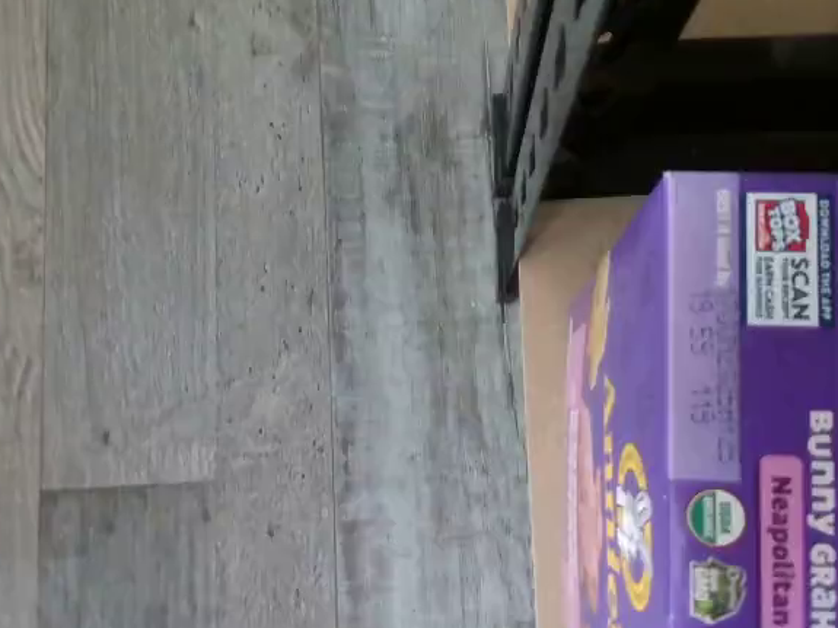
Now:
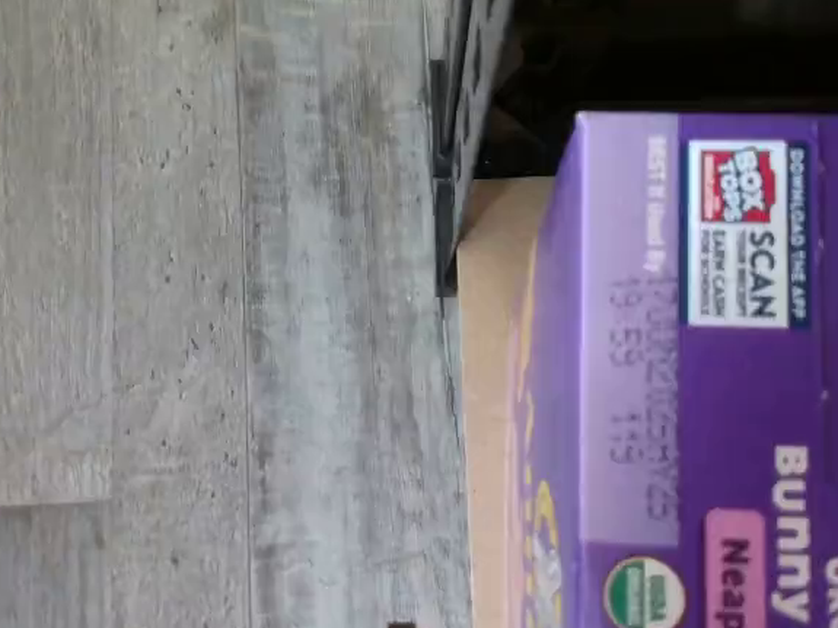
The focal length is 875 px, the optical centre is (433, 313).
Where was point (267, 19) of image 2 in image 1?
[347, 60]
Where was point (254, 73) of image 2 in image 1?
[336, 107]
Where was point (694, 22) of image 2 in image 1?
[726, 68]
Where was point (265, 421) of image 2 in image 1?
[348, 413]
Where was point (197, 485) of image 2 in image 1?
[289, 468]
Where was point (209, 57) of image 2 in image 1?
[297, 94]
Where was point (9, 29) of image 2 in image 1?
[124, 71]
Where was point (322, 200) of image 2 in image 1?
[396, 218]
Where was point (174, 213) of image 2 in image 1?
[267, 231]
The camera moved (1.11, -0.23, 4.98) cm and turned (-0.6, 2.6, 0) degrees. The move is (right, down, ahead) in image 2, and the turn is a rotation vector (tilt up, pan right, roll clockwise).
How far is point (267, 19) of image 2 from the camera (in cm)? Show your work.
Match in image 1: (347, 60)
Lens distortion: small
With the camera's turn undone = (347, 60) rotated by (0.6, -2.6, 0) degrees = (306, 49)
Shift in x = 306 - 267 = 39 px
Pixels from centre = 306 - 433 = -127 px
Depth = (focal length · move right - pixels from centre · move ahead) / shift = (875 · 1.11 - (-127) · 4.98) / 39 = (971.25 - (-632.46)) / 39 = 1603.71 / 39 = 41.1 cm
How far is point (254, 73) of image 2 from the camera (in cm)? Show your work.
Match in image 1: (336, 107)
Lens distortion: small
With the camera's turn undone = (336, 107) rotated by (0.6, -2.6, 0) degrees = (295, 96)
Shift in x = 295 - 254 = 41 px
Pixels from centre = 295 - 433 = -138 px
Depth = (focal length · move right - pixels from centre · move ahead) / shift = (875 · 1.11 - (-138) · 4.98) / 41 = (971.25 - (-687.24)) / 41 = 1658.49 / 41 = 40.5 cm
